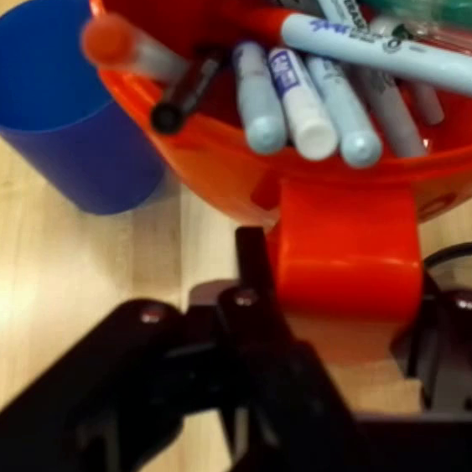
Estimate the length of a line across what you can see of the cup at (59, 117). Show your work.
Physical size ≈ 11.2 cm
Endpoints: (11, 10), (103, 214)
Size in the image = √((103 - 11)² + (214 - 10)²) = 224 px
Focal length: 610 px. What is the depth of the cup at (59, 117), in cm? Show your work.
Distance from the camera = focal length · physical size / size in the image = 610 · 11.2 / 224 = 30.5 cm
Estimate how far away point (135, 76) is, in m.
0.15
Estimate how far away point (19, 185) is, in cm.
36.5
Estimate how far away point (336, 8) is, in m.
0.17
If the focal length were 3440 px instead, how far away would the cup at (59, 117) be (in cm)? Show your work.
Distance from the camera = focal length · physical size / size in the image = 3440 · 11.2 / 224 = 172.0 cm
